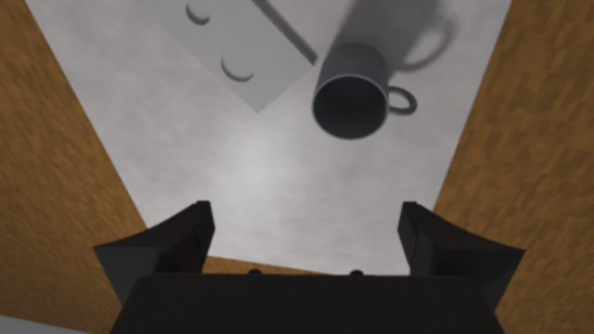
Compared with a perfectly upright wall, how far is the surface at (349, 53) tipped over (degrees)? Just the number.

0

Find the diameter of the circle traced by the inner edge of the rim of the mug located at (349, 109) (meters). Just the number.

0.088

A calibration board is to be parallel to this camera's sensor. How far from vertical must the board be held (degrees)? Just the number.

46

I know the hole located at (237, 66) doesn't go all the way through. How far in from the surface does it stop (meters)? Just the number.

0.005

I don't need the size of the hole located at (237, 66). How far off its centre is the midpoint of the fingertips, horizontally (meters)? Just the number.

0.178

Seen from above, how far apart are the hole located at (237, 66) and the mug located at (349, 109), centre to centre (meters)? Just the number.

0.165

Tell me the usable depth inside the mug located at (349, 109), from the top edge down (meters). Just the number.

0.084

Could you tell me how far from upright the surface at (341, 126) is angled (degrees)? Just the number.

0

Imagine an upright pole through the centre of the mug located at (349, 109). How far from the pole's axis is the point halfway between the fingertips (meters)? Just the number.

0.099

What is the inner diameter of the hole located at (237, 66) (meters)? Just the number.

0.050

